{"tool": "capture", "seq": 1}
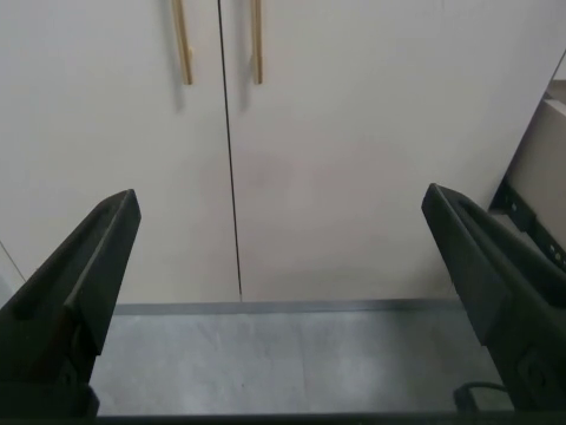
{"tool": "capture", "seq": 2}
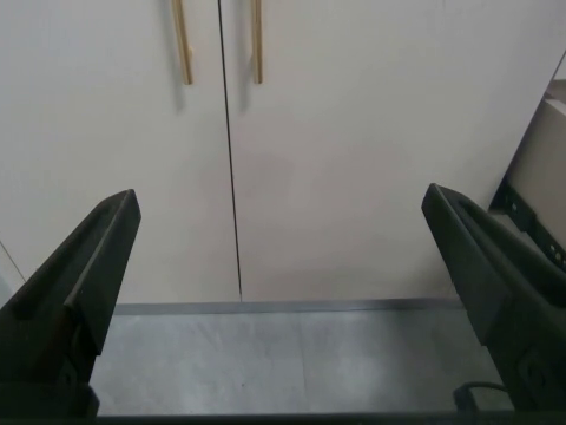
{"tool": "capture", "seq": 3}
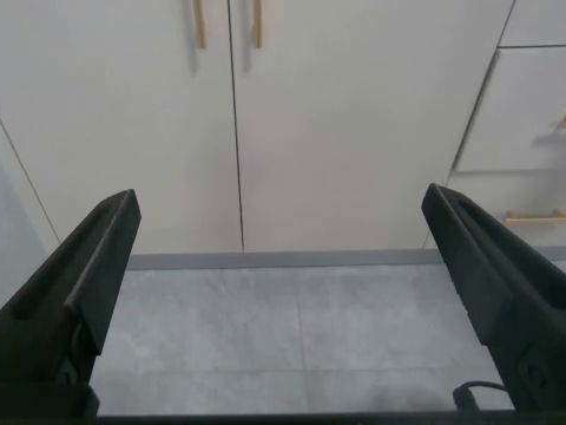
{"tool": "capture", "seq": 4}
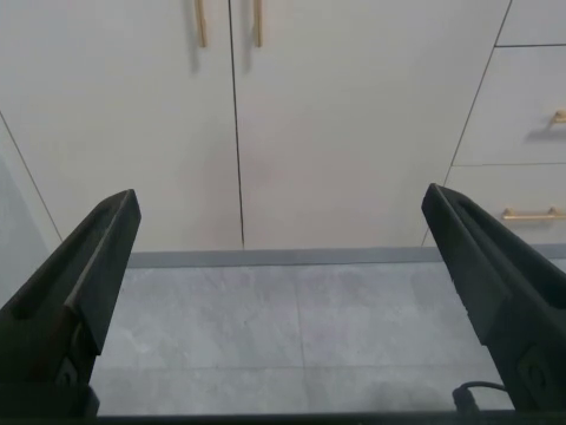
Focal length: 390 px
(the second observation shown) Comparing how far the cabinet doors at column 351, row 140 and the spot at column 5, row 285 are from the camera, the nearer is the cabinet doors at column 351, row 140.
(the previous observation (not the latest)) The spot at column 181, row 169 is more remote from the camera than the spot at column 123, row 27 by seven inches.
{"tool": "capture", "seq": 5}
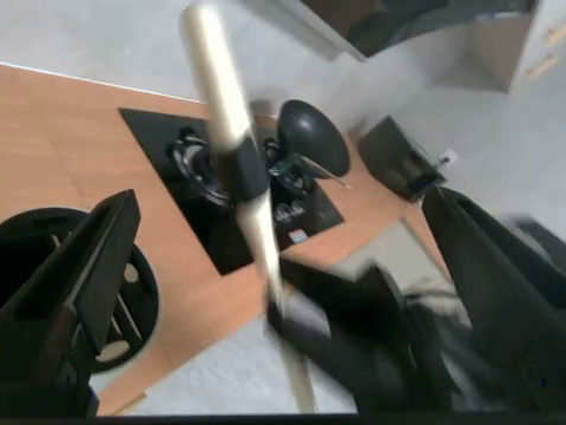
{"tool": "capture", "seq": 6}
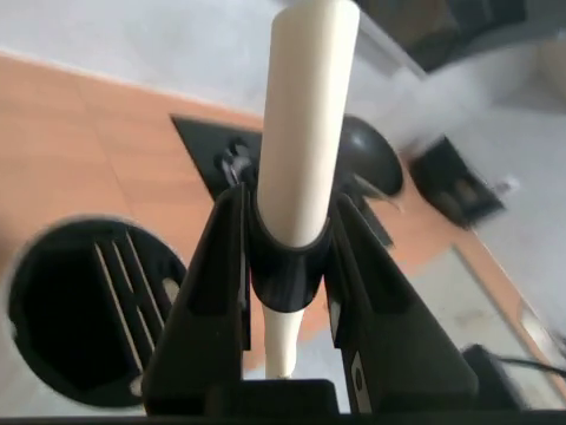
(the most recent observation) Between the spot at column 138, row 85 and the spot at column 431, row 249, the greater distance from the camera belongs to the spot at column 431, row 249.
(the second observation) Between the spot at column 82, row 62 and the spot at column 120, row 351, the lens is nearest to the spot at column 82, row 62.
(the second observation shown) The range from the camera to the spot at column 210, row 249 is twenty-seven inches.
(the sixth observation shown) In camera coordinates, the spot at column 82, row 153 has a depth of twenty-three inches.
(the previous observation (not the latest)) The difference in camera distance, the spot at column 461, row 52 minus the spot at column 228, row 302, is forty-six inches.
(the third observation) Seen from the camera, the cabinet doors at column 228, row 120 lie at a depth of twenty-seven inches.
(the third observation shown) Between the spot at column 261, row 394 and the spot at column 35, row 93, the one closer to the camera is the spot at column 35, row 93.
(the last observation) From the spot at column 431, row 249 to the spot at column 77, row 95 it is fifty-one inches.
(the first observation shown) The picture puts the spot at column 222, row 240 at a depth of twenty-six inches.
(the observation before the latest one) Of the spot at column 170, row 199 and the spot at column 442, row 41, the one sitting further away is the spot at column 442, row 41.
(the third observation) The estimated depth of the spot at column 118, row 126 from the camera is twenty-six inches.
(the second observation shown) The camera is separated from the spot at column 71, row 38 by seventeen inches.
